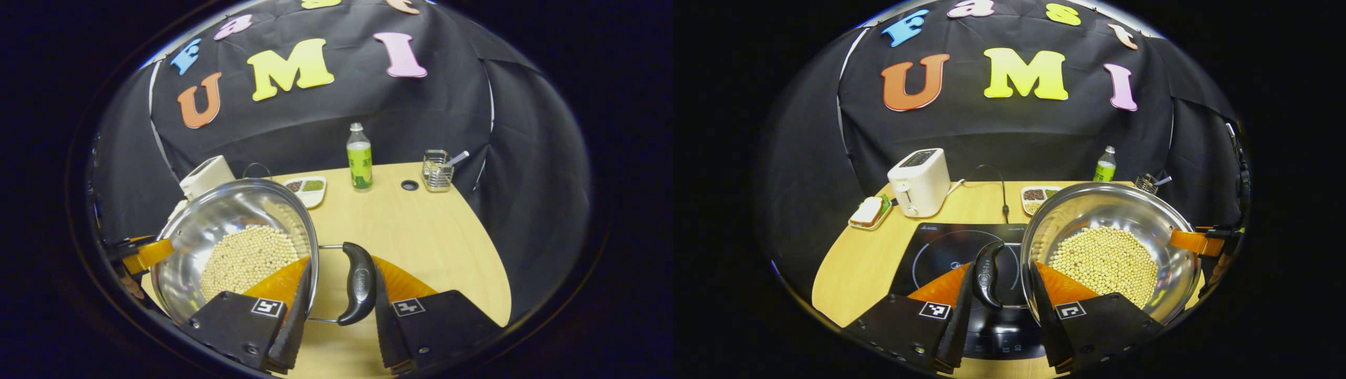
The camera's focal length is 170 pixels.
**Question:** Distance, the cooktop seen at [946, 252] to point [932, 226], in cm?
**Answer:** The distance separating the cooktop seen at [946, 252] and point [932, 226] is roughly 9.6 cm.

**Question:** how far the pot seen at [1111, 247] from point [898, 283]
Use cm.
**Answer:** The actual distance between the pot seen at [1111, 247] and point [898, 283] is close to 34.4 cm.

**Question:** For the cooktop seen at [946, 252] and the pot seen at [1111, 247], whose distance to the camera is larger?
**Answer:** When the cooktop seen at [946, 252] and the pot seen at [1111, 247] are compared by camera distance, the farther is the cooktop.

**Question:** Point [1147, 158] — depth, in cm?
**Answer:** In this image, the depth of point [1147, 158] is roughly 63.5 cm.

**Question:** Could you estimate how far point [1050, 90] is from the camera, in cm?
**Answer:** The z-distance from the camera to point [1050, 90] is 56.1 cm.

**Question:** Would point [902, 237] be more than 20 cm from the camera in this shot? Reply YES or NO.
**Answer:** YES

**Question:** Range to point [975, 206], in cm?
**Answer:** Relative to the camera, point [975, 206] sits at a depth of 49.3 cm.

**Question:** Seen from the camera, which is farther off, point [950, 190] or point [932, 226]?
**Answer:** Comparing point [932, 226] and point [950, 190], the more distant object is point [950, 190].

